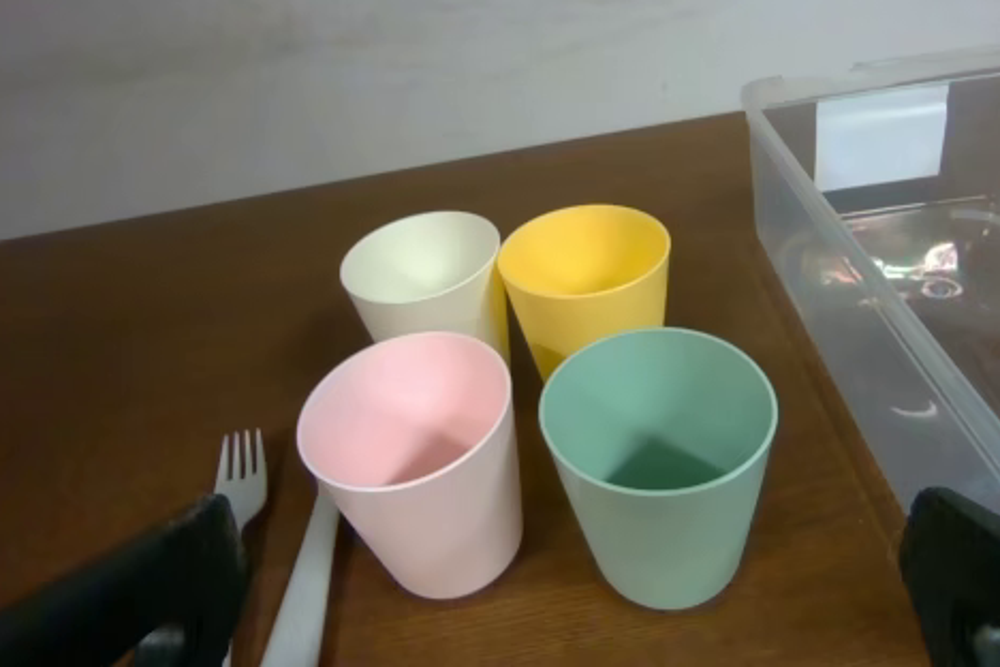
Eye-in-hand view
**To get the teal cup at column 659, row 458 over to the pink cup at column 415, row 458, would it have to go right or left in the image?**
left

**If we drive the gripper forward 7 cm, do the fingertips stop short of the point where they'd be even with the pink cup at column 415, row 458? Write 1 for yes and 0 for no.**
1

